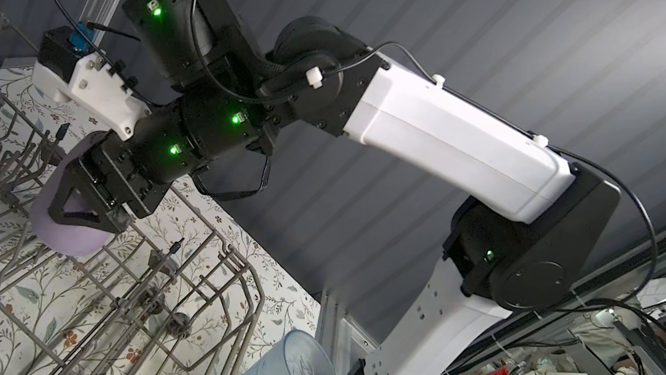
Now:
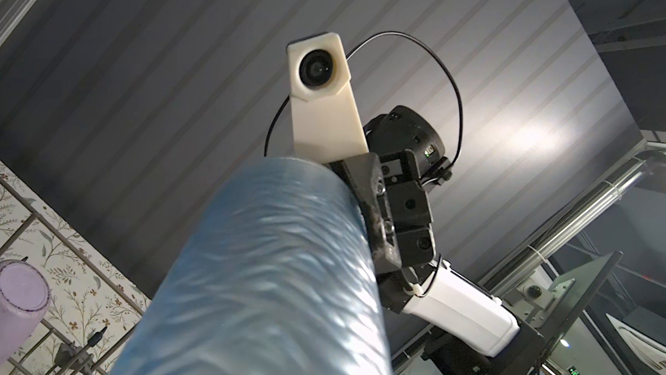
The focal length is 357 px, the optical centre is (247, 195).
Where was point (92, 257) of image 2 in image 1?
[195, 191]
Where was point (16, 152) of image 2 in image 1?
hidden
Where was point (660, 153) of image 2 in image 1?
out of view
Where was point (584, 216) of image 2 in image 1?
out of view
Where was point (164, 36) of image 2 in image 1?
out of view
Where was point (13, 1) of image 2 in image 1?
out of view
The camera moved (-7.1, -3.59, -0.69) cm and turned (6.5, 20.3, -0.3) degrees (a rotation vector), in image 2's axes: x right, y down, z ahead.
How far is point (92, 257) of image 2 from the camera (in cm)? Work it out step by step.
Same point in image 1: (195, 191)
Lens distortion: small
Without the rotation = (195, 191) rotated by (-6.5, -20.3, 0.3) degrees = (51, 233)
Disparity in x = 51 - 92 = -41 px
Pixels from centre = 51 - 247 = -196 px
Depth = (focal length * move right - pixels from centre * move ahead) / disparity = (357 * (-7.1) - (-196) * (-0.69)) / (-41) = (-2534.7 - 135.24) / (-41) = -2669.94 / (-41) = 65.1 cm
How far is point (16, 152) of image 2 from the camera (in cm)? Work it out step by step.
Same point in image 1: hidden, so can't triangulate
Depth by eye ~ 67.9 cm
